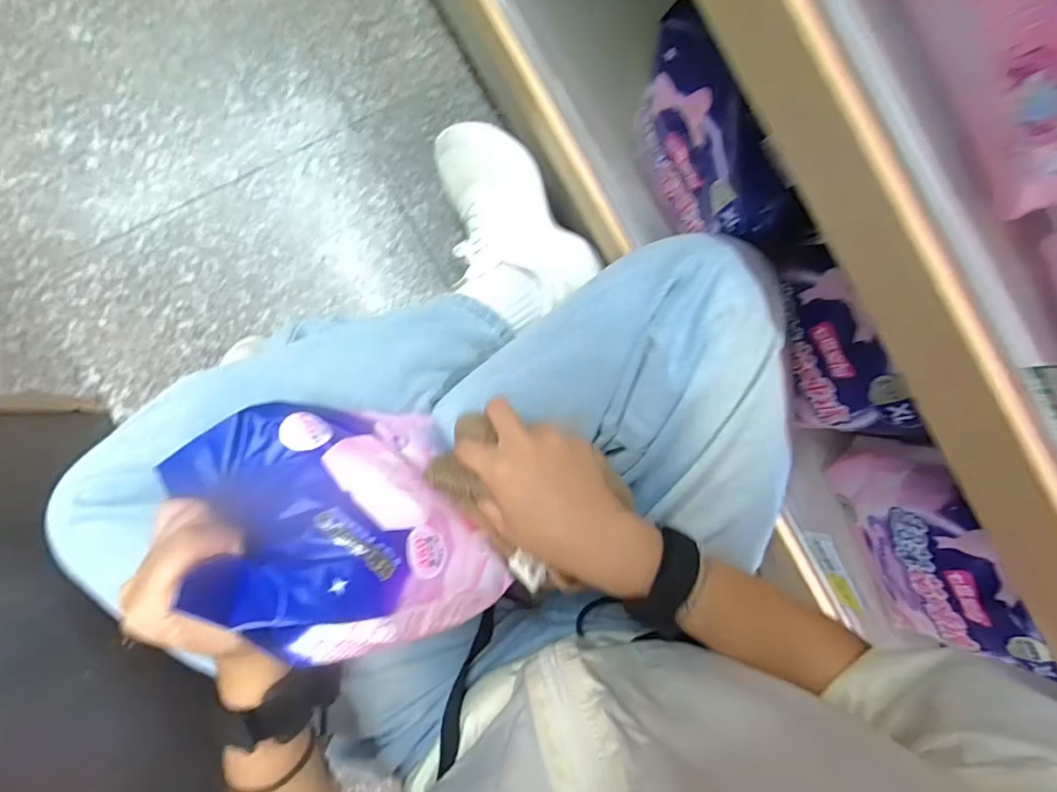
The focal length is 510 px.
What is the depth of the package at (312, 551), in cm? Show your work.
Endpoints: (181, 580), (513, 578)
Actual size ≈ 20.3 cm
Size in the image = √((513 − 181)² + (580 − 578)²) = 332 px
Distance = focal length × actual size / size in the image = 510 × 20.3 / 332 = 31.2 cm
